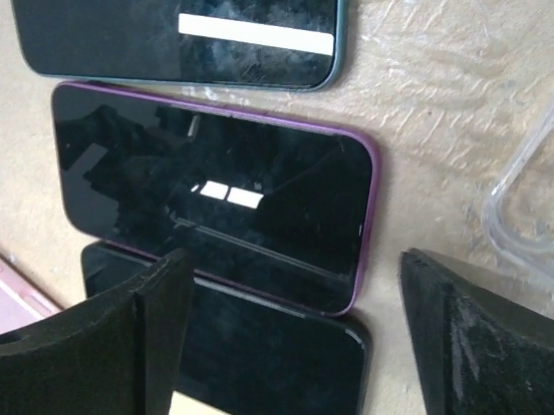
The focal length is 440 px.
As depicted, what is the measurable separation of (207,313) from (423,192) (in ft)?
0.351

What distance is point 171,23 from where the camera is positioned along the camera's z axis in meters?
0.157

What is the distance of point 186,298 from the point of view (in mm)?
141

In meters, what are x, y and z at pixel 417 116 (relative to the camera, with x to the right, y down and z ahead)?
(0.044, -0.028, 0.133)

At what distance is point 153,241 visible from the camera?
0.194 metres

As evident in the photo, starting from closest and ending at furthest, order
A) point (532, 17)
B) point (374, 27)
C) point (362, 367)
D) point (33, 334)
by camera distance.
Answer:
point (33, 334), point (532, 17), point (374, 27), point (362, 367)

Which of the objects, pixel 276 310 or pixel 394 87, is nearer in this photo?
pixel 394 87

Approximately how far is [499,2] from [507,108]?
29mm

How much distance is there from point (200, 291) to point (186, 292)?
50mm

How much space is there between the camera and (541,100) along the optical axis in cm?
11.6

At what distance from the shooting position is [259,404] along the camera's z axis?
0.195 metres

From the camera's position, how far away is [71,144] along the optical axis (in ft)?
0.655

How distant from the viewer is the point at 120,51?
0.561 ft

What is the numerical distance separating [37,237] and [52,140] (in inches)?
2.47

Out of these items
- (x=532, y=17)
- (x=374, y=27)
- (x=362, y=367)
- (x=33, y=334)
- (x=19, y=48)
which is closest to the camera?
(x=33, y=334)

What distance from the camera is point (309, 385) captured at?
17.8 centimetres

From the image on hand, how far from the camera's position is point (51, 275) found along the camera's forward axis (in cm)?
25.4

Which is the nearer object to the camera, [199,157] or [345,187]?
[345,187]

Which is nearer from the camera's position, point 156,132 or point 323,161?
point 323,161

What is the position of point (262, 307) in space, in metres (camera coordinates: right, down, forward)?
(-0.006, 0.040, 0.176)

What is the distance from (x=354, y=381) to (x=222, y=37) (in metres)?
0.135

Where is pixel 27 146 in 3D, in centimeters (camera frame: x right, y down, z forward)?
(-12.7, -3.1, 23.0)

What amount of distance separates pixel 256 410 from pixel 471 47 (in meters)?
0.171
